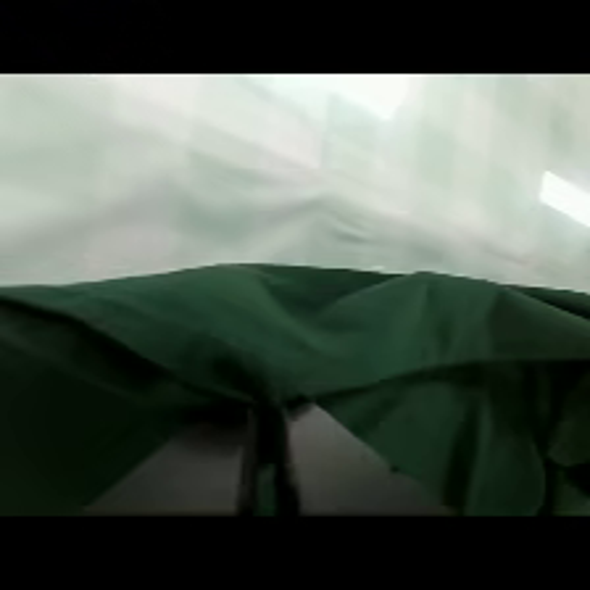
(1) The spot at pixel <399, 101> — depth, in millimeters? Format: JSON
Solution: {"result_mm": 382}
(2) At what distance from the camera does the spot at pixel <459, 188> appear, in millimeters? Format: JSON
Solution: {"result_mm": 421}
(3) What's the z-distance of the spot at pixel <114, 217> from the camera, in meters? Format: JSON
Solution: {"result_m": 0.262}
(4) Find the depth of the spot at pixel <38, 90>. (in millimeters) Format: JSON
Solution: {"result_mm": 243}
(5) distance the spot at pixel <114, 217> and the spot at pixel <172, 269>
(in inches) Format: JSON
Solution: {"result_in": 1.4}
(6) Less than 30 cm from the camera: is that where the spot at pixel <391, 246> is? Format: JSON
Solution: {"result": false}
